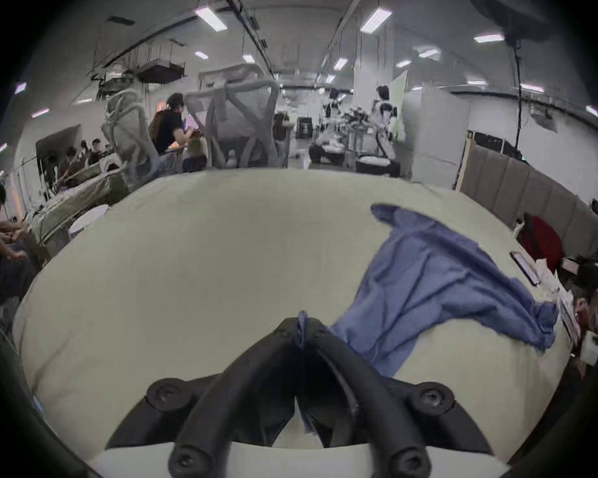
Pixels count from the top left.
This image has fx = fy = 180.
Question: Let me know the depth of the spot at column 368, row 319.
Answer: 0.21 metres

Question: Figure out the depth difference between the spot at column 331, row 97 and the closer spot at column 440, row 156
Answer: 0.52 metres

Question: Tell me if the spot at column 327, row 148 is farther away than the spot at column 354, row 98.
Answer: no

